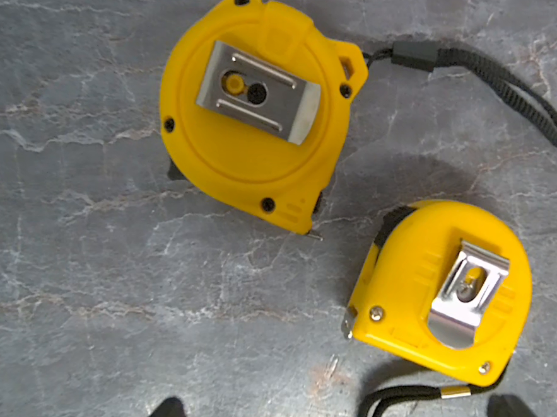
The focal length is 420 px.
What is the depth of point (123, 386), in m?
0.151
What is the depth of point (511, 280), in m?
0.145
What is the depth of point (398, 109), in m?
0.161
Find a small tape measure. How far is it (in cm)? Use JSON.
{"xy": [262, 85], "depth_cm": 12.6}
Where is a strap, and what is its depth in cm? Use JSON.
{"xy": [409, 53], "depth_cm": 15.4}
